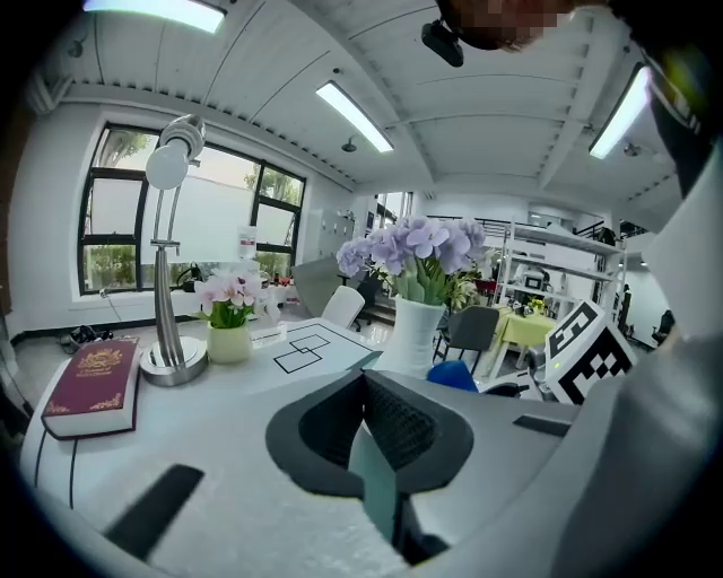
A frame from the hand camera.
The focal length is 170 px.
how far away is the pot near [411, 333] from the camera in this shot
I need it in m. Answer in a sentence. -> Relative to the camera, the pot near [411, 333] sits at a depth of 0.18 m.
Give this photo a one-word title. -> Workspace
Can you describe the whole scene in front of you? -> You are looking over a white table holding a maroon book, a silver desk lamp and two containers of flowers, with dark gripper jaws in the foreground. Behind the table is a bright room with chairs, shelving and a table with a yellow-green cover. There are large dark-framed windows on the left and strip lights on the ceiling.
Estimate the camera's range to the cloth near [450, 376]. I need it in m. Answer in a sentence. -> The cloth near [450, 376] has a depth from the camera of 0.16 m.
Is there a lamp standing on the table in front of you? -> Yes, a silver one.
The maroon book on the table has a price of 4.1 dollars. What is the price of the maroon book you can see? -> The maroon book's price is 4.1 dollars.
